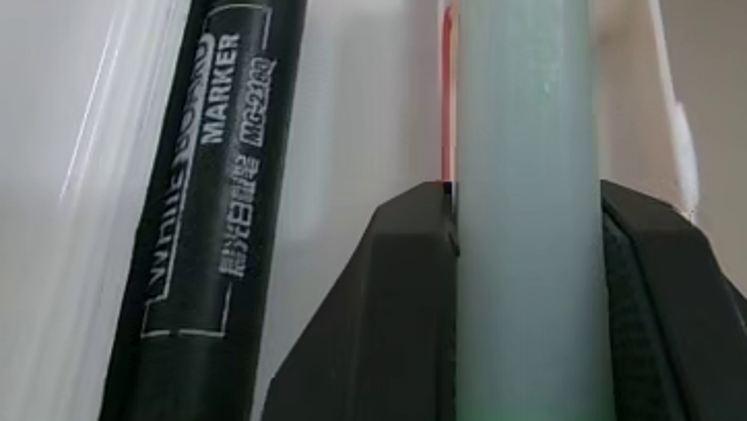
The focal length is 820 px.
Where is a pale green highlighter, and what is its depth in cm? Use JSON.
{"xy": [525, 126], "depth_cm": 8.7}
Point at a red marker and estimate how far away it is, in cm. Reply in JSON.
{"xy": [223, 250], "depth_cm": 12.1}
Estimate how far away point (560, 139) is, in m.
0.09
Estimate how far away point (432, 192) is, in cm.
9.5
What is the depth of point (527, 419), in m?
0.07
